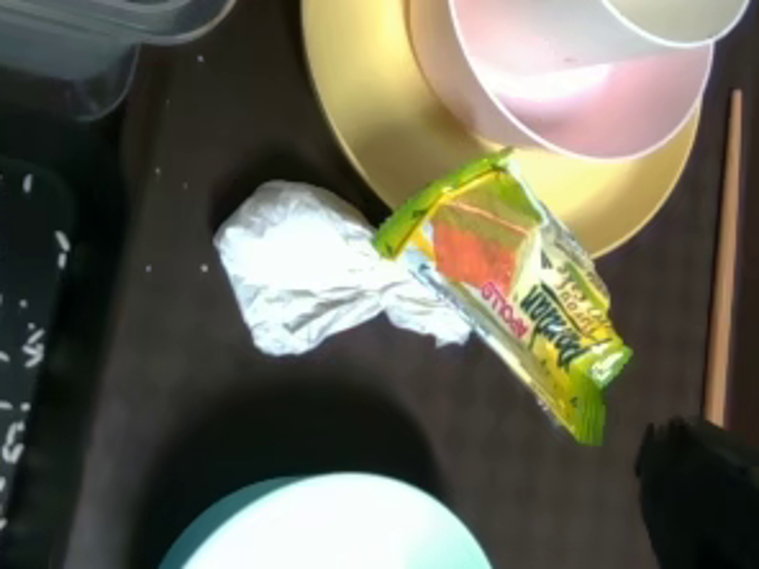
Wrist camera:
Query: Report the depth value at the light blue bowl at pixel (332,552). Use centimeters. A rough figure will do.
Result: 27
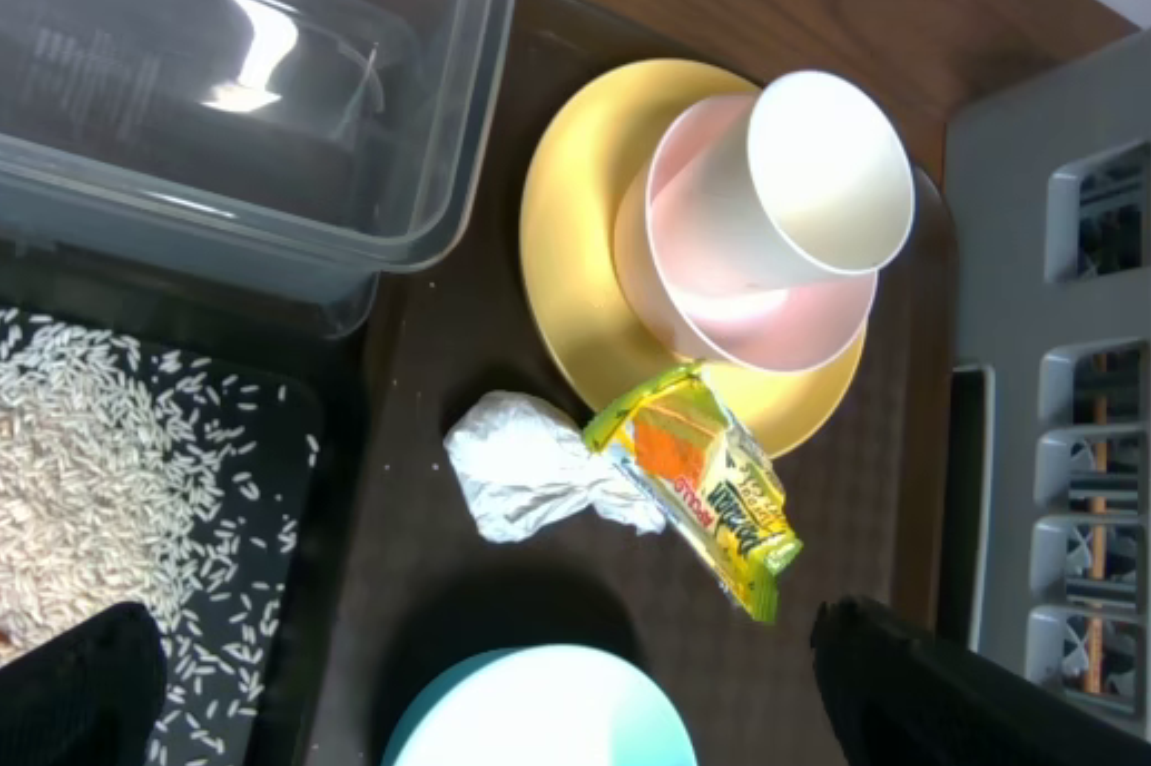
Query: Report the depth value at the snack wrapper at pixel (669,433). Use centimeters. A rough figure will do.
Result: 28
